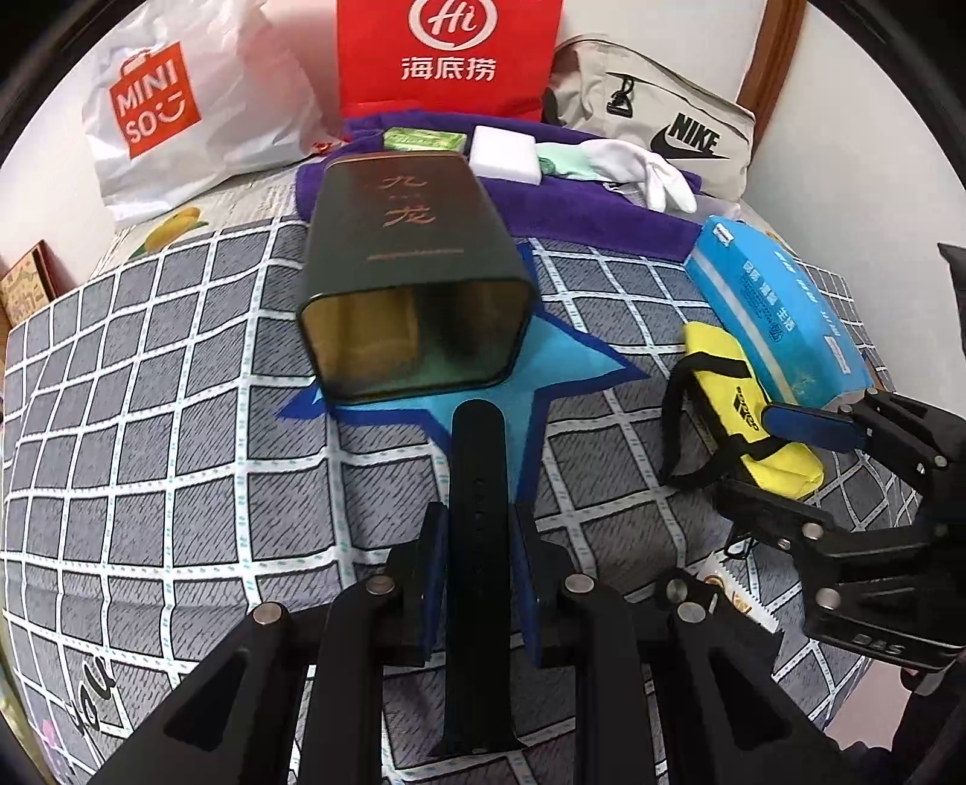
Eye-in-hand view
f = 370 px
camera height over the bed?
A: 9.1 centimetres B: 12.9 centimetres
B

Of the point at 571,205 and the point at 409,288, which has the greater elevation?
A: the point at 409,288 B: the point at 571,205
A

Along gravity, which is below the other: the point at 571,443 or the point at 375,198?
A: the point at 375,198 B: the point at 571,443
B

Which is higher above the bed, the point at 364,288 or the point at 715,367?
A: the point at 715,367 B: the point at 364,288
B

